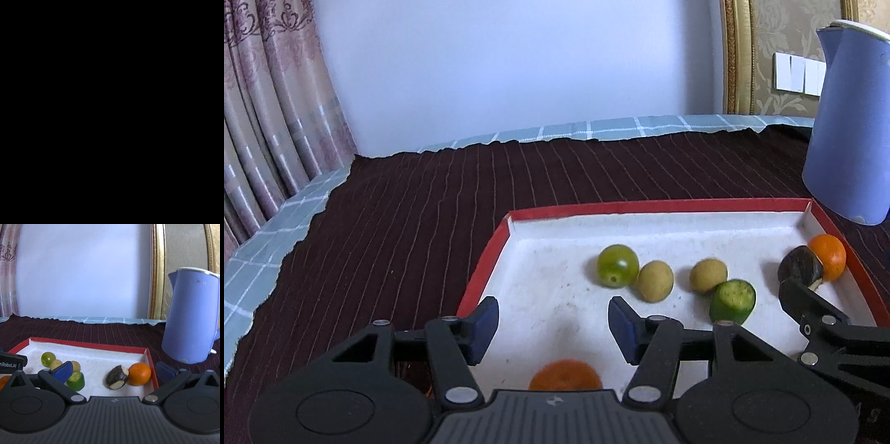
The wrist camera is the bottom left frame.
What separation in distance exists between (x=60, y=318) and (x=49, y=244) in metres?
0.676

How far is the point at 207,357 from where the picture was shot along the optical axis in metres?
0.262

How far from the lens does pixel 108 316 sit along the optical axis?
85.7 centimetres

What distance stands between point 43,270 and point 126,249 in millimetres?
659

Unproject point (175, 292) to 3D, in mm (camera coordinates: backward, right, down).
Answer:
(-272, 162, -103)

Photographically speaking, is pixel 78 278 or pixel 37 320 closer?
pixel 37 320

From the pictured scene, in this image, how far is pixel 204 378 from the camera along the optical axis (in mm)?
63

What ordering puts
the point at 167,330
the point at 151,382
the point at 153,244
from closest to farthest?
the point at 151,382, the point at 167,330, the point at 153,244

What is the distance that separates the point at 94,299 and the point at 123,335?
505 mm

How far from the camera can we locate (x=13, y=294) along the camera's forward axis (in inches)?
36.77

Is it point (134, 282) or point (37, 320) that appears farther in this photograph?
point (134, 282)

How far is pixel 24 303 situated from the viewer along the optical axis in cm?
96.5

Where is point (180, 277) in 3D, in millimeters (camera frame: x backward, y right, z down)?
(-244, 165, -133)

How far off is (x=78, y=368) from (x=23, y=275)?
45.23 inches

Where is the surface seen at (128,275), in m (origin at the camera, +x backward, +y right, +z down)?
(-0.722, 0.111, -0.367)

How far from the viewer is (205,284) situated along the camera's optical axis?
0.663 feet

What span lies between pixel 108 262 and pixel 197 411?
2.749ft

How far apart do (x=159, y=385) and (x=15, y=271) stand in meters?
1.404

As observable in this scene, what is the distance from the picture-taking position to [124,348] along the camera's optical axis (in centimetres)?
27.4

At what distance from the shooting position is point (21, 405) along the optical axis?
0.143 feet

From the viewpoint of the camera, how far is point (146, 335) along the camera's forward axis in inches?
16.27

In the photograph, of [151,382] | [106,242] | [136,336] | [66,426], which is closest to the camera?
[66,426]
